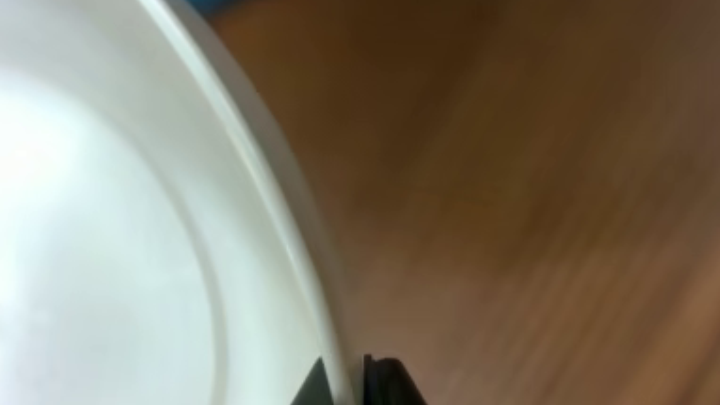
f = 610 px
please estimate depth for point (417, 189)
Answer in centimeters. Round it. 27 cm
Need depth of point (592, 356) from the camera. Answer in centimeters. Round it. 24 cm
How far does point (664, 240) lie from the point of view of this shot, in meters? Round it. 0.23 m
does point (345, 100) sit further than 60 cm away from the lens no
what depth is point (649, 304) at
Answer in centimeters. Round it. 24 cm
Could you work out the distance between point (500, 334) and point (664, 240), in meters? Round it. 0.08 m
